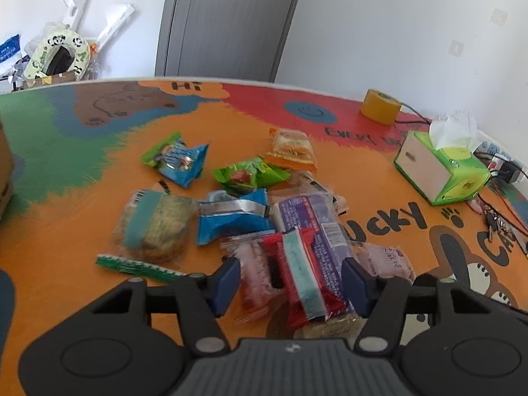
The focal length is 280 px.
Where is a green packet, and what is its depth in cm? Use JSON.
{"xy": [250, 175], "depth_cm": 23.5}
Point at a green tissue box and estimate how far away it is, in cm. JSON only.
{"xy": [441, 171], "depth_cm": 31.2}
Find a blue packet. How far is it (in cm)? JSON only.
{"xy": [232, 216], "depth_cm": 19.2}
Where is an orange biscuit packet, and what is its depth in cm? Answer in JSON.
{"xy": [293, 149], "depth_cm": 26.4}
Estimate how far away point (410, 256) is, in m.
0.247
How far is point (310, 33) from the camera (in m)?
1.465
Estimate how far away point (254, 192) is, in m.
0.221
